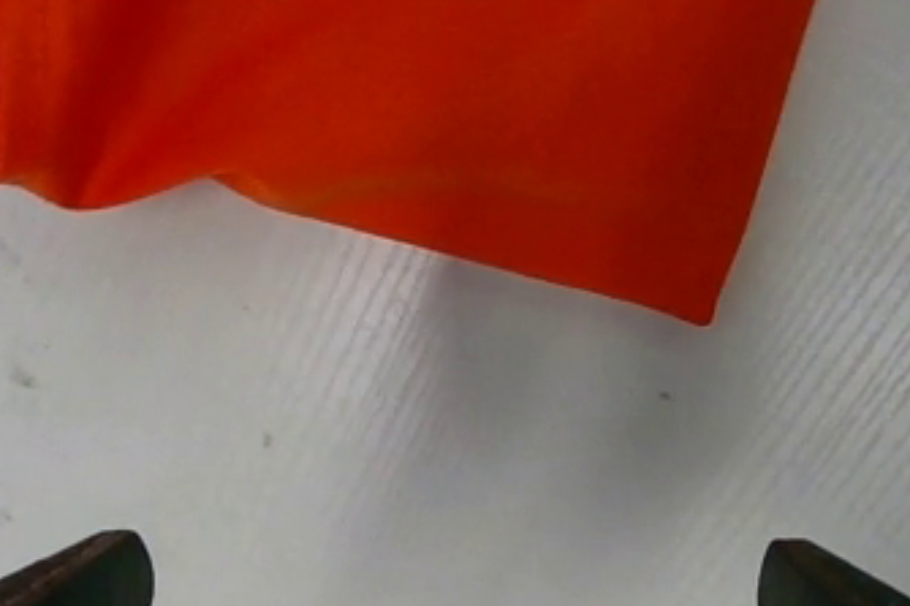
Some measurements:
gripper lateral delta to the orange cloth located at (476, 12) ... right 0.2cm
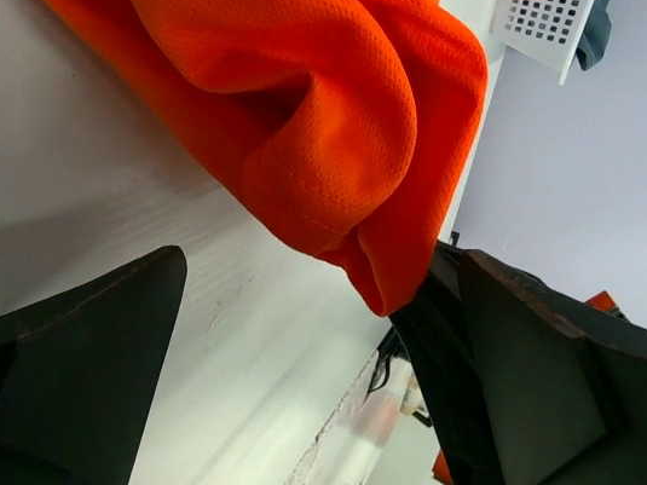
gripper lateral delta to the orange cloth located at (283, 32) ... left 0.6cm
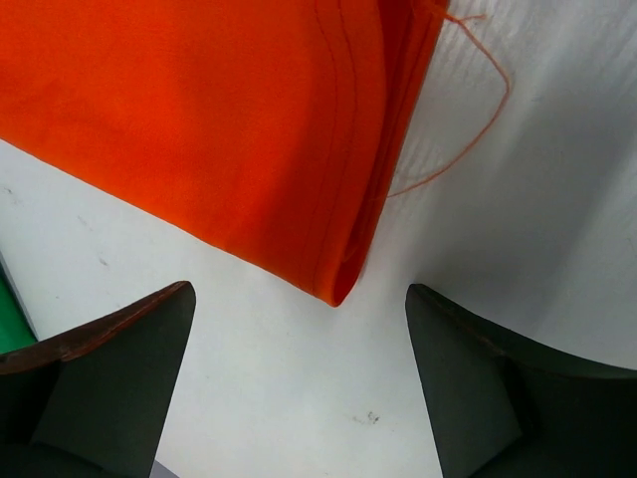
gripper lateral delta to the orange cloth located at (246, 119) ... left 1.9cm
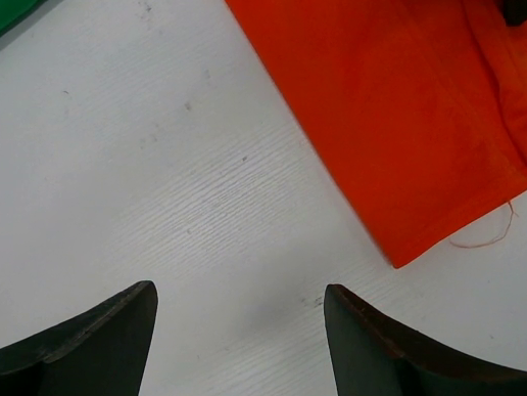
gripper lateral delta to the orange cloth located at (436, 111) ... right 14.7cm
